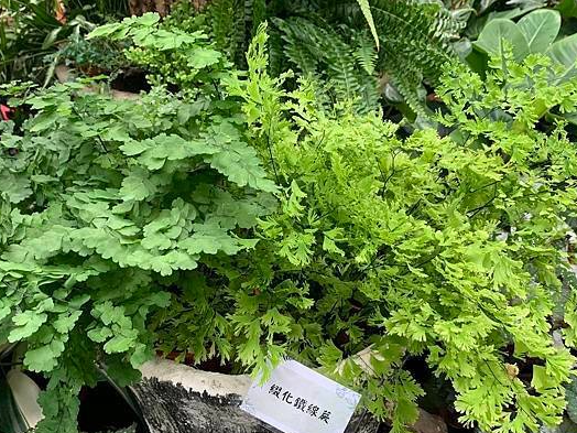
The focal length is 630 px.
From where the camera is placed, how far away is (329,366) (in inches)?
32.8

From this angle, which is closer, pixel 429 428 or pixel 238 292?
pixel 238 292

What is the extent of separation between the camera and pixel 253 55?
2.64 feet

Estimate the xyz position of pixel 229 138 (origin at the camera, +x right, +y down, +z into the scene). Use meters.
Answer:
(-0.07, -0.09, 0.77)

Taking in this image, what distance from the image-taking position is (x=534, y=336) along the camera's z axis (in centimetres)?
76

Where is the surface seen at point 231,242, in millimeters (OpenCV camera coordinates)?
(-66, 31, 735)

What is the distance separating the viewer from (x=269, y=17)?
1239mm

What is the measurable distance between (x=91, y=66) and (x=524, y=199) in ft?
3.06

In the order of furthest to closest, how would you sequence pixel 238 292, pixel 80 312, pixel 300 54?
pixel 300 54
pixel 238 292
pixel 80 312

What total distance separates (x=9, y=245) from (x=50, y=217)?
6cm

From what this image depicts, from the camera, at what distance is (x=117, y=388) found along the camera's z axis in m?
1.15

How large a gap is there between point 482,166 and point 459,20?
2.14 ft

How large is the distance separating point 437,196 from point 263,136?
0.90 feet

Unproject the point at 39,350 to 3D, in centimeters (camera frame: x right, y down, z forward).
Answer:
(-28, 15, 69)

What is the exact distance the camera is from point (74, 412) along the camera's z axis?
748 mm

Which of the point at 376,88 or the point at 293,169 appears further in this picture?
the point at 376,88

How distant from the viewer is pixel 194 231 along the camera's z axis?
0.76 m

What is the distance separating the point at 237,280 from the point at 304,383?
0.17 metres

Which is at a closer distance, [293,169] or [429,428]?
[293,169]

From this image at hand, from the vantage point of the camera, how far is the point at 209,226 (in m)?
0.76

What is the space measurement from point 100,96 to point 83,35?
2.04 feet

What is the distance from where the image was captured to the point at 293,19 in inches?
49.8

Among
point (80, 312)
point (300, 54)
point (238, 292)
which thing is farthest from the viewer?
point (300, 54)
